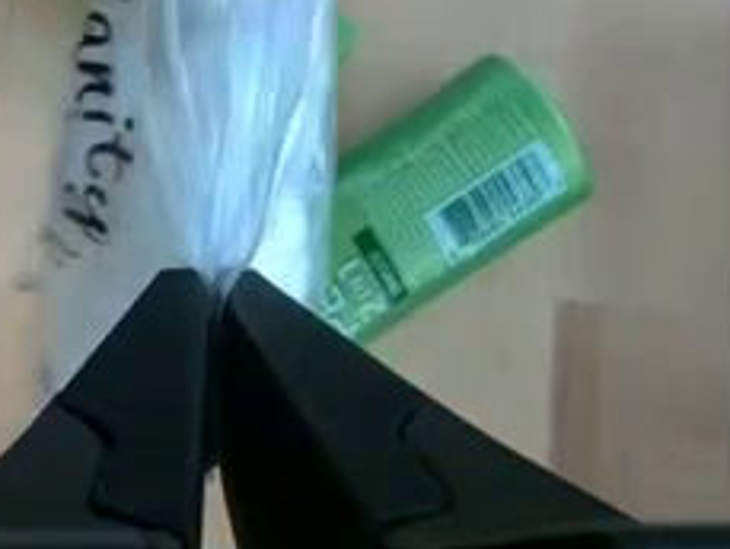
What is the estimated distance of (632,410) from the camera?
0.834 ft

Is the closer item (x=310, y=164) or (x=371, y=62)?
(x=310, y=164)

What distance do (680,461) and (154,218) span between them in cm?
17.6

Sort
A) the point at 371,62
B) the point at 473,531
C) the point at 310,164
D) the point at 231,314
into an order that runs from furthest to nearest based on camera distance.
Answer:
1. the point at 371,62
2. the point at 310,164
3. the point at 231,314
4. the point at 473,531

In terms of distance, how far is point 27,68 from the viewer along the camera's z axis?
228 millimetres

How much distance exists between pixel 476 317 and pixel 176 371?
0.563ft

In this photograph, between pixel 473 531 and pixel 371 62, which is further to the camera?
pixel 371 62

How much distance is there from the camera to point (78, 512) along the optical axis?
6.0 centimetres

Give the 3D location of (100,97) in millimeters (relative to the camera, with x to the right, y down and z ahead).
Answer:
(-30, -20, 117)

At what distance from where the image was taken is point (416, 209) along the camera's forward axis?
21.8cm

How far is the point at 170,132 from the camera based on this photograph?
0.11 meters

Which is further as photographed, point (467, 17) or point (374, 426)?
point (467, 17)

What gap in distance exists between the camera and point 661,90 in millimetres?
266

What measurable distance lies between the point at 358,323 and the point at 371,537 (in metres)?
0.15

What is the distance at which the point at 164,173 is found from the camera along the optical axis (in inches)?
4.37

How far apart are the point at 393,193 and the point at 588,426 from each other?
0.07 m

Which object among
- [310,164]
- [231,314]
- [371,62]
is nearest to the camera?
[231,314]

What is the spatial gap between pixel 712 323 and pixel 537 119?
6.8 cm

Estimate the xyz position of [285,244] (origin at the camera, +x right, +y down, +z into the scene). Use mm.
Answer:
(-9, -3, 114)

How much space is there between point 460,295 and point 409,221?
3.5cm

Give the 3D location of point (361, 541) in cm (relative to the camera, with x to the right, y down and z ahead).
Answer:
(-0.1, 1.6, 6.7)

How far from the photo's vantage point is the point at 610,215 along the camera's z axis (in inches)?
10.17

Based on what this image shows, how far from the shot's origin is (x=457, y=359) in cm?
24.6
